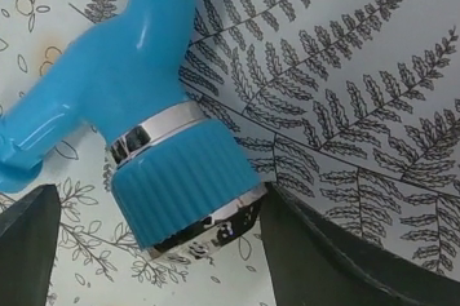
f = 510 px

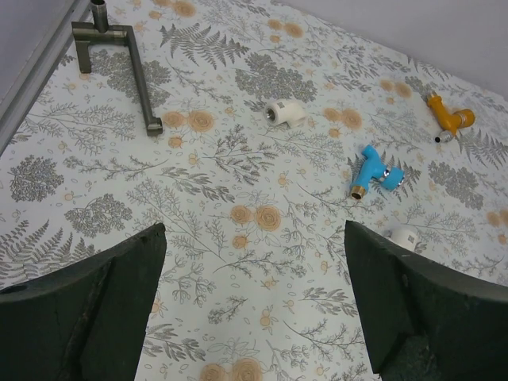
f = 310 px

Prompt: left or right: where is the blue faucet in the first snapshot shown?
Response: left

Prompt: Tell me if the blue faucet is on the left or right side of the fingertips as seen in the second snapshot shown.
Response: right

